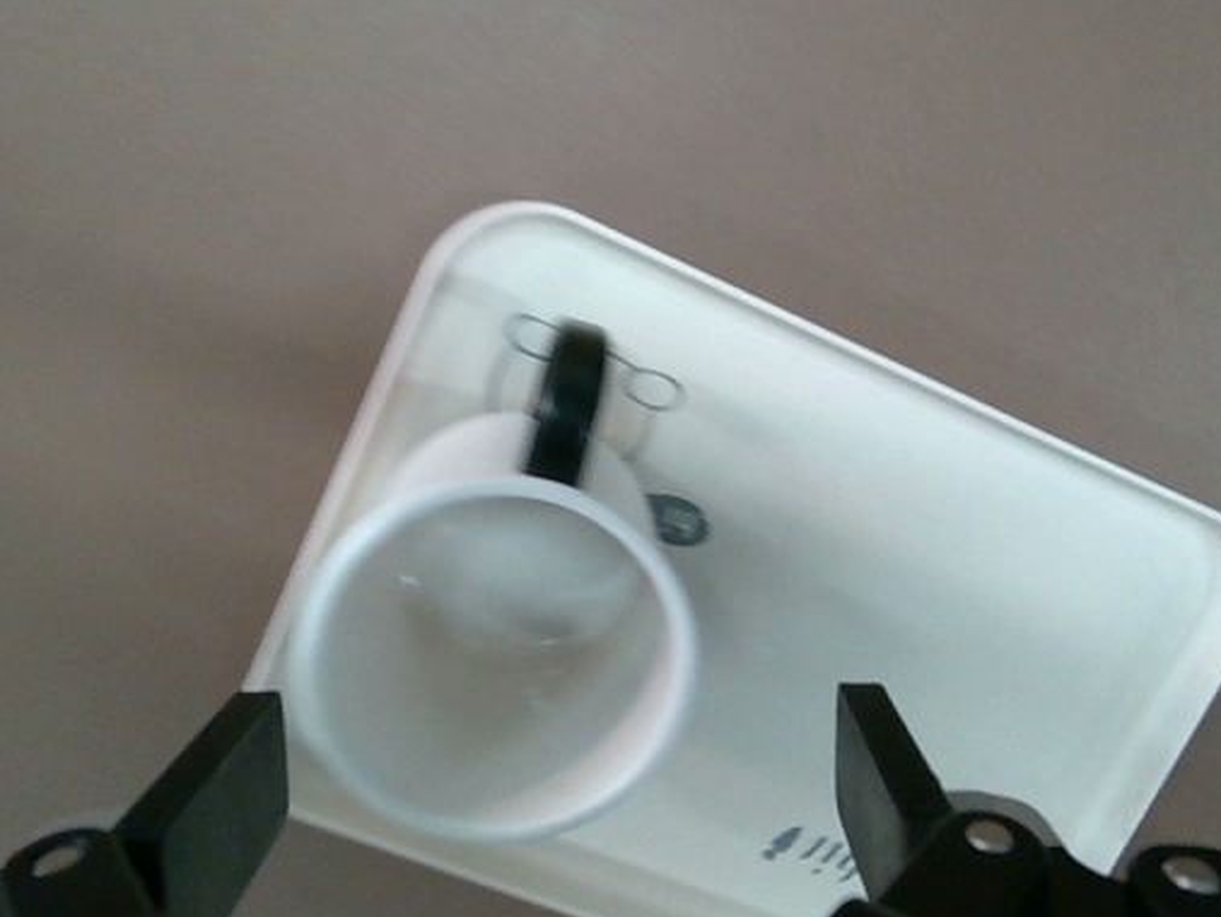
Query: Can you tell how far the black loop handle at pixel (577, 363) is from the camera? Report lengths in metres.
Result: About 0.285 m
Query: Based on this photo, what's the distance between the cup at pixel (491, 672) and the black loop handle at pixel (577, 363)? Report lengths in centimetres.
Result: About 10.6 cm
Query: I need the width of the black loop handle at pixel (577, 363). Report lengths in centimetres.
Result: About 1.7 cm
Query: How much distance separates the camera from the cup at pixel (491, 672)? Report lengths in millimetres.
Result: About 303 mm
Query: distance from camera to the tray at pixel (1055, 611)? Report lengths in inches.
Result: About 12.9 in
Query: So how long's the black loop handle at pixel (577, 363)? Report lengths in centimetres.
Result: About 4.9 cm
